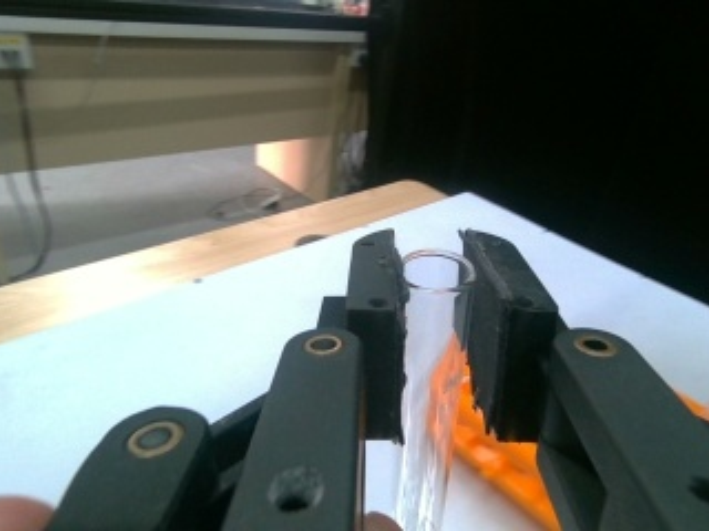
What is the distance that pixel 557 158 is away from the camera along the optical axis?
3.904ft

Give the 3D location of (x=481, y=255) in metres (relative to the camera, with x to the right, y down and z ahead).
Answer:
(0.026, -0.002, 0.097)

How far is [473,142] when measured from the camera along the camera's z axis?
1.39 meters

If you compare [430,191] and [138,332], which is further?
[430,191]

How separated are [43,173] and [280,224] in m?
1.99

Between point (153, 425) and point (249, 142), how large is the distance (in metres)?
1.77

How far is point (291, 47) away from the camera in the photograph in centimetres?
164.6

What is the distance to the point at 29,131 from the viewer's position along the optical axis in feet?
4.29

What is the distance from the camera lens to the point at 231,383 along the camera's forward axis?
1.085 feet

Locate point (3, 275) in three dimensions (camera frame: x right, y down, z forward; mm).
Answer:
(-1028, 29, 1460)

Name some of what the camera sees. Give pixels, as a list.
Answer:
- clear test tube [426,375]

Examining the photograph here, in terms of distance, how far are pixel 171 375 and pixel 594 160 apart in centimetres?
109.4

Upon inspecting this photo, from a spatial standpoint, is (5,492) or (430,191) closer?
(5,492)

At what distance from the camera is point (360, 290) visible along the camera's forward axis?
87 mm

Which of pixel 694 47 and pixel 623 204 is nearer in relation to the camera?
pixel 694 47

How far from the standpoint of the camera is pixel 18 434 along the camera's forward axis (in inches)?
11.14

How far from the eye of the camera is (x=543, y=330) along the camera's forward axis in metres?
0.08

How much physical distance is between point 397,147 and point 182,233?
853 millimetres
